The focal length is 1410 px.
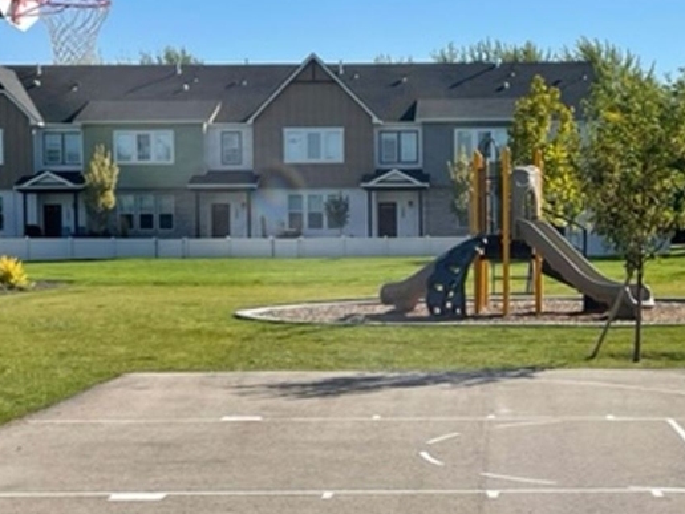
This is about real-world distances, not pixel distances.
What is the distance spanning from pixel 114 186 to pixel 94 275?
60.6ft

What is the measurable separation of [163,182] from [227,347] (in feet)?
149

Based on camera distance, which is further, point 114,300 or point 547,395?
point 114,300

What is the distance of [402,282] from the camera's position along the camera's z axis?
1162 inches

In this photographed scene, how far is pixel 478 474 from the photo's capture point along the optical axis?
11.2m

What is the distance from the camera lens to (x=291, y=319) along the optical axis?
27607 mm

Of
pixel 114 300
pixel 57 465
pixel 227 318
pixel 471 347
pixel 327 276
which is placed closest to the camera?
pixel 57 465

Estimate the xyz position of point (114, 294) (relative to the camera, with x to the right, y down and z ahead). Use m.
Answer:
(-5.99, 0.99, 37.59)

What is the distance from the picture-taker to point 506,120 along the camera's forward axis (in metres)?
65.8

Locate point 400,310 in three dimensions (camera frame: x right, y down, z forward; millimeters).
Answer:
(1197, 1100, 29108)

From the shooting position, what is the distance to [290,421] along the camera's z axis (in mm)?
14257

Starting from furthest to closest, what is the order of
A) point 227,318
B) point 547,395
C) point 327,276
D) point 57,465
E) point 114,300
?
point 327,276, point 114,300, point 227,318, point 547,395, point 57,465

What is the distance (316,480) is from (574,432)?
10.7 ft

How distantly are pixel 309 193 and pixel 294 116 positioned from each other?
12.1 ft

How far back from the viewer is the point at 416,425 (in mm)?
13857

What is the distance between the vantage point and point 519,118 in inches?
2015

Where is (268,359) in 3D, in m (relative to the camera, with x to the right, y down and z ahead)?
(-1.07, 1.48, 20.47)

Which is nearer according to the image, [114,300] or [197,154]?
[114,300]

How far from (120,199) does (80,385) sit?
50.3 m

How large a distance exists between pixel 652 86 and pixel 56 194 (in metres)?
42.7

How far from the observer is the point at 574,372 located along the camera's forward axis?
18329 mm

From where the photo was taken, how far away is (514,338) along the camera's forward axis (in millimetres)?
23491
